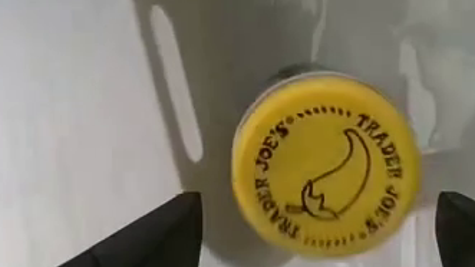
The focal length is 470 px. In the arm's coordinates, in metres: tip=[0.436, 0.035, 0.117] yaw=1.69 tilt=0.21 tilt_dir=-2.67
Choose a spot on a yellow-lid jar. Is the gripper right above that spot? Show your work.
Yellow-lid jar: pixel (325, 161)
Where the gripper would land: (324, 201)
Gap right in the picture ≈ -0.001 m
Gap up in the picture ≈ 0.011 m
Picture right, in the arm's axes = (cos(yaw), sin(yaw)) = (cos(1.69), sin(1.69)) = (-0.119, 0.993)
Picture up, in the arm's axes = (-sin(yaw), cos(yaw)) = (-0.993, -0.119)
Move = gap right × picture right + gap up × picture up = -0.001 × (-0.119, 0.993) + 0.011 × (-0.993, -0.119) = (-0.011, -0.002) m
New position = tip + move = (0.436, 0.035) + (-0.011, -0.002) = (0.425, 0.033) m
Distance to move = √((-0.011)² + (-0.002)²) = 0.011 m
Lined up (within 0.02 m)? 0.011 < 0.02, so yes
